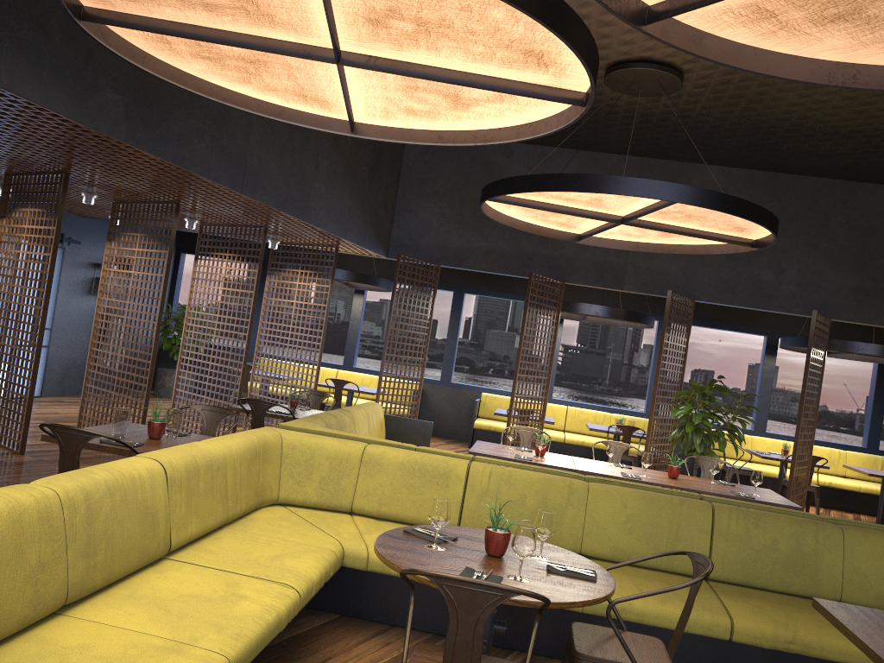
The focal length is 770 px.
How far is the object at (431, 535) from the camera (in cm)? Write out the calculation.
Edge pixels: (404, 527), (453, 542)
Real size ≈ 22.8 cm
Apparent size = √((453 - 404)² + (542 - 527)²) = 51 px
Depth = focal length · real size / apparent size = 770 · 22.8 / 51 = 344.2 cm
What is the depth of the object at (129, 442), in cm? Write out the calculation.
Edge pixels: (99, 440), (144, 444)
Real size ≈ 26.7 cm
Apparent size = √((144 - 99)² + (444 - 440)²) = 45 px
Depth = focal length · real size / apparent size = 770 · 26.7 / 45 = 456.9 cm
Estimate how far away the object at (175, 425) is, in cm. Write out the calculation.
Edge pixels: (174, 408), (174, 438)
Real size ≈ 19.6 cm
Apparent size = 438 - 408 = 30 px
Depth = focal length · real size / apparent size = 770 · 19.6 / 30 = 503.1 cm
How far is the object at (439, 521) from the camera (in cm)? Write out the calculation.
Edge pixels: (442, 498), (434, 550)
Real size ≈ 22.4 cm
Apparent size = √((442 - 434)² + (550 - 498)²) = 53 px
Depth = focal length · real size / apparent size = 770 · 22.4 / 53 = 325.4 cm
